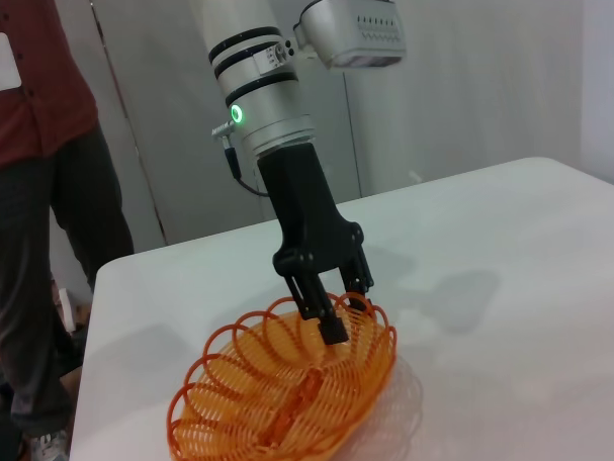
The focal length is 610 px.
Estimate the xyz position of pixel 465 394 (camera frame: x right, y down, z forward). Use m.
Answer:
(0.116, 0.120, 0.450)

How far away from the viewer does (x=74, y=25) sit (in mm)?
1805

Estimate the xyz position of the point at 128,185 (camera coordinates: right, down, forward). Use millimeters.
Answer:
(-596, -151, 2062)

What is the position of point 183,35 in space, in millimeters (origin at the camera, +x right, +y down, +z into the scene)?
(-373, -590, 1870)

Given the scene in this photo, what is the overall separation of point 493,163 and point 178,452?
0.887 metres

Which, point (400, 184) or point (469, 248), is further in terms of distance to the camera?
point (400, 184)

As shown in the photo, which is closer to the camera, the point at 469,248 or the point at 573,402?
the point at 573,402

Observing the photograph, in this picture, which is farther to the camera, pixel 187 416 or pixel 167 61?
pixel 167 61

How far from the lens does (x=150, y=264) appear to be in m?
0.721

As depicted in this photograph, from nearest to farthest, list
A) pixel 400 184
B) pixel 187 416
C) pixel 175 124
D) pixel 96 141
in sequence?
pixel 187 416, pixel 96 141, pixel 400 184, pixel 175 124

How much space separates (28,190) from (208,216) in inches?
39.23

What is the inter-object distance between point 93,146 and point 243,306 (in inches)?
34.43

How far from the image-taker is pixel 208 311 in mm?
603

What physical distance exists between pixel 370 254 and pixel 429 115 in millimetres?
787

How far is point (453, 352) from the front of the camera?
1.628 feet

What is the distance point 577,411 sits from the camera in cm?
42.1

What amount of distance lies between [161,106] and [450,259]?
59.86 inches

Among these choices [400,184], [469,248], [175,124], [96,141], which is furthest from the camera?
[175,124]

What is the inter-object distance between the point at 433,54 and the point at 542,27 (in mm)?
421

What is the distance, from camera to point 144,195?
2088 mm

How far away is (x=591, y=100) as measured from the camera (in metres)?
0.793

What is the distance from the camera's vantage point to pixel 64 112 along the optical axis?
48.09 inches

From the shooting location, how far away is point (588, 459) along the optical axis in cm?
38.3
